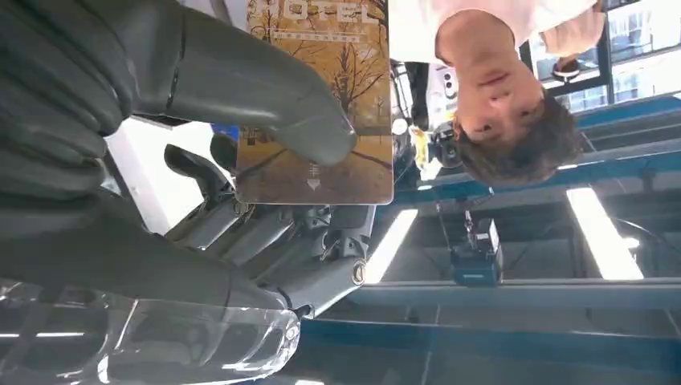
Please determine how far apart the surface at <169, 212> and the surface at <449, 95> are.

approx 2.55 meters

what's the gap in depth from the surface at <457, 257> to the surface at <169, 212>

It's 1.06 meters deeper.

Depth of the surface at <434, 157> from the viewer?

1.96 meters.

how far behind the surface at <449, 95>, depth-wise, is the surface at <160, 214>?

1.32 meters behind.

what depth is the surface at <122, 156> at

About 3.06 meters from the camera.

